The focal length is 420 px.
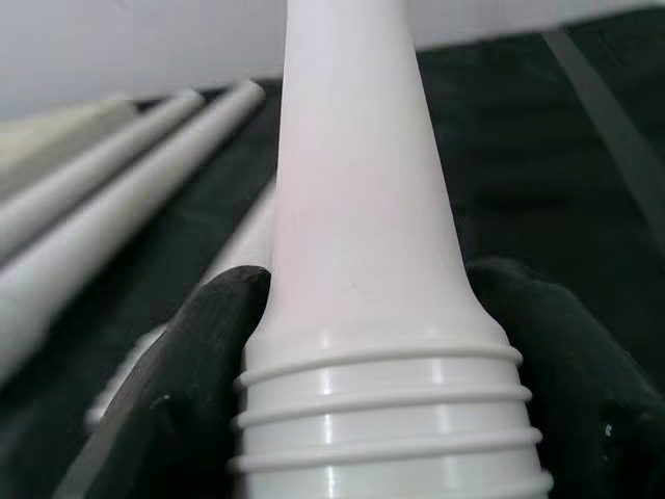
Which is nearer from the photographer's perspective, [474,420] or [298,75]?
[474,420]

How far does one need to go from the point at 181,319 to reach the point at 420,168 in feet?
0.162

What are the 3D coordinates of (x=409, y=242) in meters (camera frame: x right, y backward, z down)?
(0.012, -0.069, 0.000)

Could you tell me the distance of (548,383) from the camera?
6.2cm

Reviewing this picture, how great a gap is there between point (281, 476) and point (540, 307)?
0.152 ft

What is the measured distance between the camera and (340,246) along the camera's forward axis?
0.068 meters

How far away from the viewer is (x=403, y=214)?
0.234 ft

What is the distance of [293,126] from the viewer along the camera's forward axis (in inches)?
3.43

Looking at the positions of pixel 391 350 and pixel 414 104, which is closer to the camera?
pixel 391 350

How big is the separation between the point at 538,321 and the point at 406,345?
2.4 centimetres

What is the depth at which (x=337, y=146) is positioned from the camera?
0.260ft

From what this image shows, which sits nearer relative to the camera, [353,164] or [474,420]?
[474,420]

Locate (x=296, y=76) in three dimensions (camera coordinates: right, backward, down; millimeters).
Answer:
(-8, -93, -37)

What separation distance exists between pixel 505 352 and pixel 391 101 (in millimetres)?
53

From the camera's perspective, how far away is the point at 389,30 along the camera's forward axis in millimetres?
97

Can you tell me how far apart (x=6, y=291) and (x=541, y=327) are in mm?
289

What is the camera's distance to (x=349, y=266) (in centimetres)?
6.6

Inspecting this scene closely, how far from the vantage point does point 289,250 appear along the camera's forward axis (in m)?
0.073

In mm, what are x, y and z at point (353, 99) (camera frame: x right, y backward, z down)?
(4, -84, -29)

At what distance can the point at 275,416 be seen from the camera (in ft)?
0.185

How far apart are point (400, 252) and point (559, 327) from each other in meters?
0.026
